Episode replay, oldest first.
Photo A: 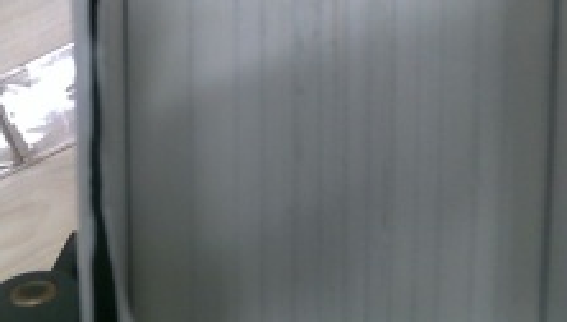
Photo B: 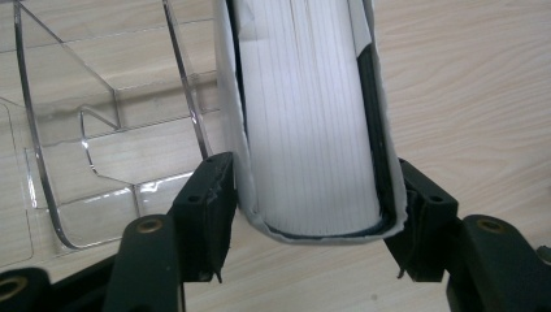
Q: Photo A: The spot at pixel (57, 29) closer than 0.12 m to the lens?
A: no
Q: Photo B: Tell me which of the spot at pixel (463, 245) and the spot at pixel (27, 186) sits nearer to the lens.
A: The nearer one is the spot at pixel (463, 245).
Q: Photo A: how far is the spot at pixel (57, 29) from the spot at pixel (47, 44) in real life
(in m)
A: The distance is about 0.009 m.
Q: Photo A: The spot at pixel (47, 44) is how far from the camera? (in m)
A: That's 0.262 m.
